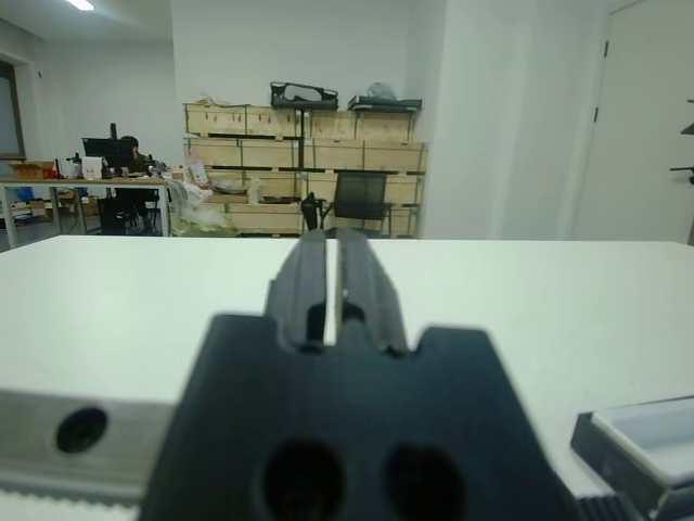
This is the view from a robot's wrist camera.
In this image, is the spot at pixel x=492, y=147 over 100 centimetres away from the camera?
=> Yes.
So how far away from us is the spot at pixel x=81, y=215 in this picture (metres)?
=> I'd say 2.967 metres.
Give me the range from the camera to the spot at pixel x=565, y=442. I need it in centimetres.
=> The depth is 17.1 centimetres.
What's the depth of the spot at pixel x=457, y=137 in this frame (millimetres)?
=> Somewhere near 2712 millimetres.
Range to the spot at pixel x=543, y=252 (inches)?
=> It's 24.9 inches away.
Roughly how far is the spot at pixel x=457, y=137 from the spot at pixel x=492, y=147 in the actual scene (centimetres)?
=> Straight line: 33.4 centimetres.
